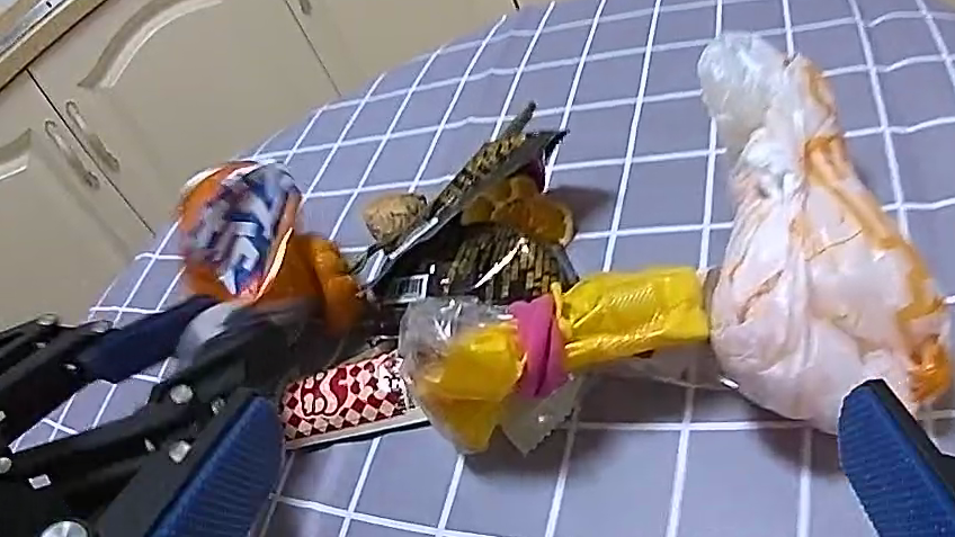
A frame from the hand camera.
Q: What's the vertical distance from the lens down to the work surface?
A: 173 millimetres
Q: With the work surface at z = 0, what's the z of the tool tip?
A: 65 millimetres
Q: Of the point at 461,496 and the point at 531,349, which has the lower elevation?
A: the point at 461,496
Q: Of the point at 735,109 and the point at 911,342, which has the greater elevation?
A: the point at 735,109
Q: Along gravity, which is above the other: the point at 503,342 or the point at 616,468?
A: the point at 503,342
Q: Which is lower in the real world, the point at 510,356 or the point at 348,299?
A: the point at 348,299
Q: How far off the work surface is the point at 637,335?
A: 28 millimetres
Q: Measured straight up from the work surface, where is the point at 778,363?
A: 38 millimetres
